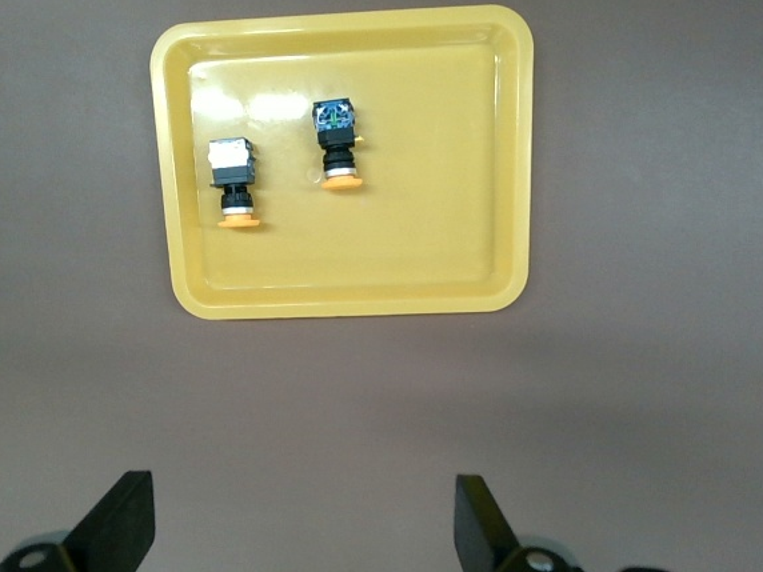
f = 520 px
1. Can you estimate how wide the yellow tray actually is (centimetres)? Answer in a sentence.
The yellow tray has a width of 33.5 centimetres.
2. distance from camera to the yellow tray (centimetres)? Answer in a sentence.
The z-distance from the camera to the yellow tray is 50.2 centimetres.
